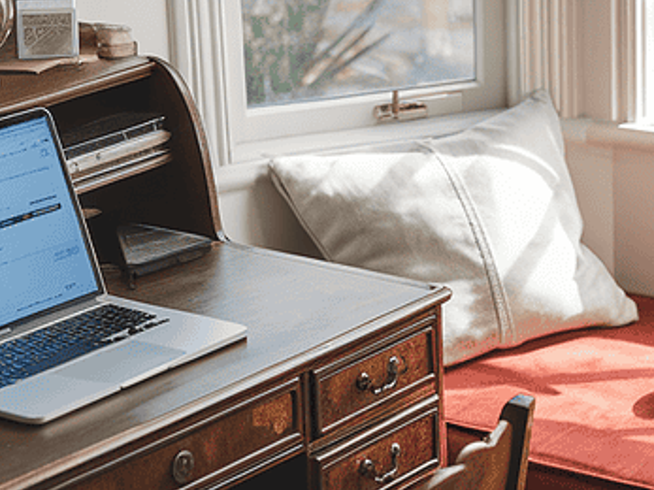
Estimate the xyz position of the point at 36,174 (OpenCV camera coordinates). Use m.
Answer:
(-0.40, -0.10, 2.46)

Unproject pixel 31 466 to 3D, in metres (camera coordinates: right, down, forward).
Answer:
(-0.34, 0.26, 2.04)

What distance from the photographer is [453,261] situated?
10.1 feet

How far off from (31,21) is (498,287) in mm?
947

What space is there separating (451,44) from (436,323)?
101 centimetres

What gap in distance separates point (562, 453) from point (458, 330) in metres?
0.39

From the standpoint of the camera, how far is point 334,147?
10.7 feet

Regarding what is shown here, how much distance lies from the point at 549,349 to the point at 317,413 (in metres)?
0.87

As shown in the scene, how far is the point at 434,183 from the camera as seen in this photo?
3120 mm

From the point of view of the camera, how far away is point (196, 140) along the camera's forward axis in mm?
2750

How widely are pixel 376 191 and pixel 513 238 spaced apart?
0.88 ft

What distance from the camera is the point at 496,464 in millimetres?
2016

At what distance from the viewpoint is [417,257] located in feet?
10.0

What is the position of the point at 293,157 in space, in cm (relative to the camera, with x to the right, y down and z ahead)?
(-6, -16, 316)

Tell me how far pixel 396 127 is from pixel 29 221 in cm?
108

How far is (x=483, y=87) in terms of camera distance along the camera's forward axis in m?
3.43

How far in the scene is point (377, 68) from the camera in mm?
3376

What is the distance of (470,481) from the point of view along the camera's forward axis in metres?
1.97
